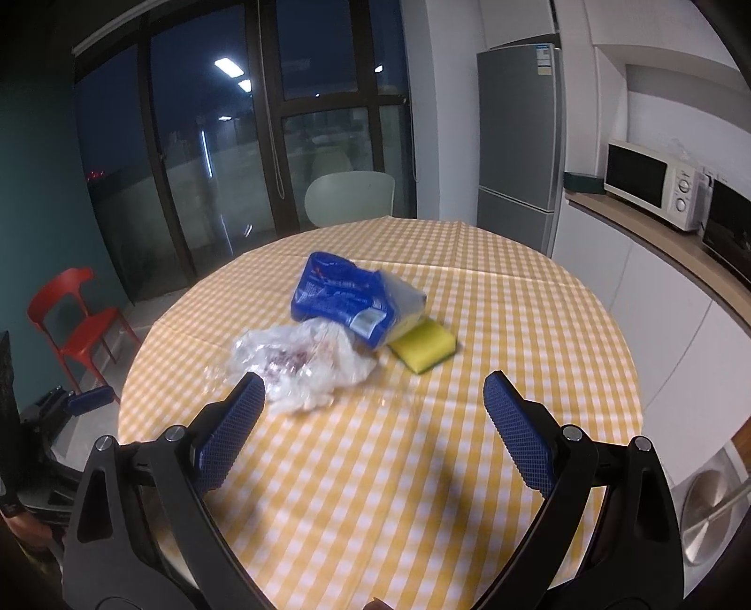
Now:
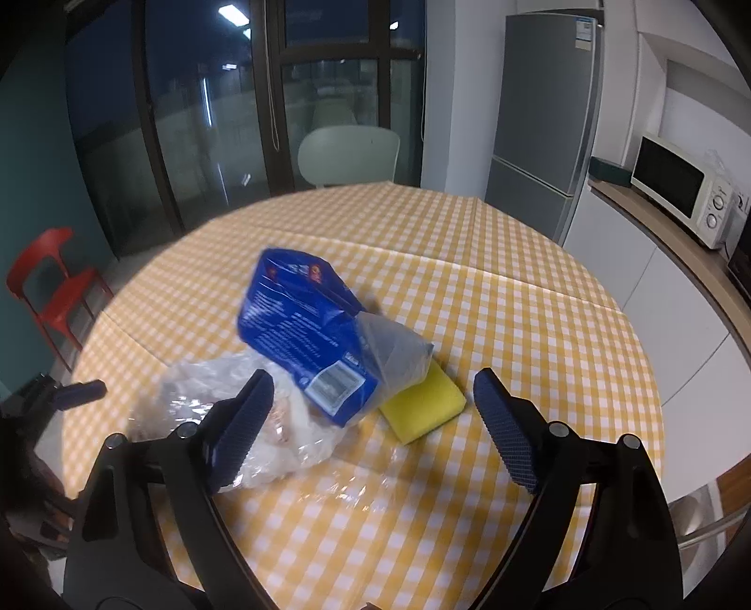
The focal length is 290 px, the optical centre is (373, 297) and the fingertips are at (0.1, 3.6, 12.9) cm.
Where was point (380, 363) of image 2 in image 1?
[395, 300]
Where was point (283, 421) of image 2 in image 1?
[333, 352]
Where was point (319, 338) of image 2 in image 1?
[354, 300]
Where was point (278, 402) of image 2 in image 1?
[329, 341]
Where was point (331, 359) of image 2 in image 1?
[364, 307]
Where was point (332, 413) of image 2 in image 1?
[367, 336]
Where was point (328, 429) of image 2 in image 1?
[364, 358]
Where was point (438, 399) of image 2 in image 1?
[437, 338]
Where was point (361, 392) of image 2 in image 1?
[384, 321]
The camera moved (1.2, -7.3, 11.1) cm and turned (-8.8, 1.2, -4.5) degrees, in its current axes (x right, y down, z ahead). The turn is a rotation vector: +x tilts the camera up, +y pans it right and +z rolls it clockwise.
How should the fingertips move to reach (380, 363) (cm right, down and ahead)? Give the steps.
In image 1: (395, 300)
Lens distortion: small
With the camera's turn undone = (395, 300) rotated by (8.8, -1.2, 4.5) degrees = (391, 257)
Parallax in y = 257 - 363 = -106 px
Pixels from centre = 257 - 297 = -40 px
Depth = (focal length * move down - pixels from centre * move ahead) / parallax = (290 * (-7.3) - (-40) * 11.1) / (-106) = (-2117 - (-444)) / (-106) = -1673 / (-106) = 15.8 cm
Right of the camera = (x - centre x) * depth / focal length = (380 - 373) * 15.8 / 290 = 0.4 cm
Down from the camera = (y - centre y) * depth / focal length = (363 - 297) * 15.8 / 290 = 3.6 cm
From the fingertips = (right, down, depth) - fingertips = (0.4, 3.6, 15.8) - (0.1, 3.6, 12.9) = (0.3, 0.0, 2.9) cm
Between the fingers? no
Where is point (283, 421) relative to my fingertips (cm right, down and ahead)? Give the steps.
In image 1: (333, 352)
Lens distortion: too large to triangulate
Depth by eye ~ 16.8 cm
Right of the camera ~ -5.8 cm
Down from the camera ~ 8.0 cm
From the fingertips = (right, down, depth) - fingertips = (-5.8, 8.0, 16.8) - (0.1, 3.6, 12.9) = (-5.9, 4.4, 3.9) cm
Between the fingers? no
